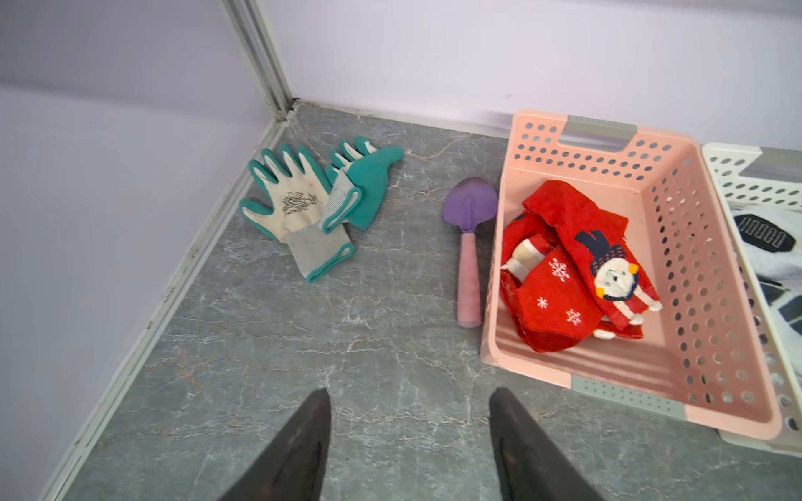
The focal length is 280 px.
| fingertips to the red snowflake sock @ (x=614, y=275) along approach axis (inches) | 8.0 |
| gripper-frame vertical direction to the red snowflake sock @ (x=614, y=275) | down |
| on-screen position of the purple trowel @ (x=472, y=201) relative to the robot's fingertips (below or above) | above |
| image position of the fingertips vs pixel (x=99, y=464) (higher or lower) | higher |
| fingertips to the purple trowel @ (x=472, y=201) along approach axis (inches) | 11.5 |
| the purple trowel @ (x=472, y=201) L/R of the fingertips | right |
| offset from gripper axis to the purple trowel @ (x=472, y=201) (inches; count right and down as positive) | [+3.5, +1.1] |
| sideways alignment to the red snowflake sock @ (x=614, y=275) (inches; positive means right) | +9.2 |
